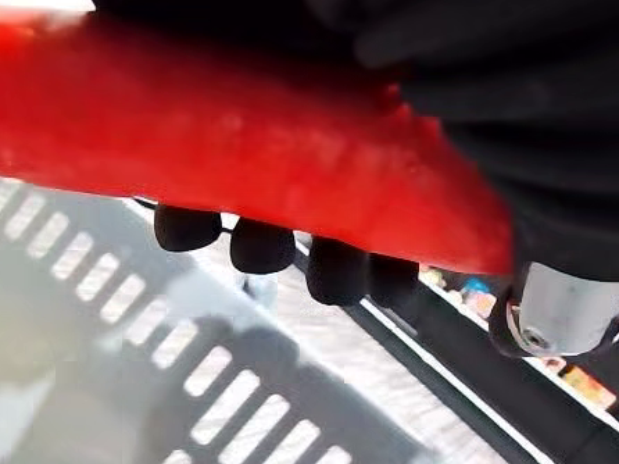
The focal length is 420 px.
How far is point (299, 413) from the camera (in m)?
0.164
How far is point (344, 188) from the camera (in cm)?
8.4
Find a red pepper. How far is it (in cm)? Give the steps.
Pixel: (95, 104)
Endpoints: (168, 204), (201, 43)
Span in pixels = sqrt((201 - 168)^2 + (204 - 43)^2) = 164 px
Real span ≈ 3.2 cm
Depth = focal length * real span / span in pixels = 420 * 3.2 / 164 = 8.2 cm
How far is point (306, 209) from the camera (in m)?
0.088
